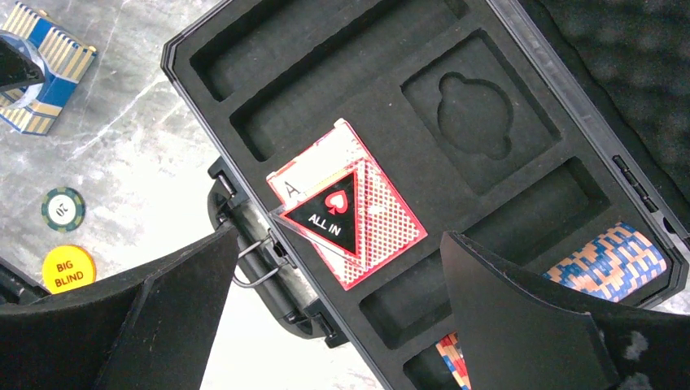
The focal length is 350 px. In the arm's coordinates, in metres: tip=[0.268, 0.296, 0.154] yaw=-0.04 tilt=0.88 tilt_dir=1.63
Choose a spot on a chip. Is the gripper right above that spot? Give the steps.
Chip: pixel (63, 209)
Spot straight below the gripper: (356, 223)
Offset right in the image ≈ -0.270 m
Offset up in the image ≈ 0.004 m
Image right, in the arm's axes = (cos(yaw), sin(yaw)) = (cos(-0.04), sin(-0.04)) = (0.999, -0.040)
Image up, in the arm's axes = (-sin(yaw), cos(yaw)) = (0.040, 0.999)
Move = offset right × image right + offset up × image up = -0.270 × (0.999, -0.040) + 0.004 × (0.040, 0.999) = (-0.270, 0.015) m
Goal = tip + move = (0.268, 0.296) + (-0.270, 0.015) = (-0.002, 0.311) m
Distance to move = √((-0.270)² + 0.015²) = 0.270 m
Lined up (within 0.02 m)? 0.270 ≥ 0.02, so no
